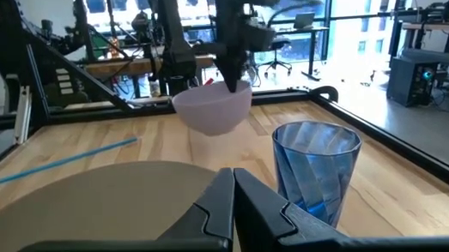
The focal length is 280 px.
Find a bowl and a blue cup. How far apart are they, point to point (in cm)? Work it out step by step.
Bowl: pixel (211, 110), depth ~ 46.5 cm
Blue cup: pixel (317, 146), depth ~ 31.5 cm
Difference in the image plane ~ 13.0 cm
Depth difference = 46.5 - 31.5 = 15.0 cm
Total distance = sqrt(difference in the image plane**2 + depth difference**2) = sqrt(13.0**2 + 15.0**2) = 19.8 cm
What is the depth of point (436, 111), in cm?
279.4
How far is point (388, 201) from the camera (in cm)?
36.1
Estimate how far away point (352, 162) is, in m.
0.26
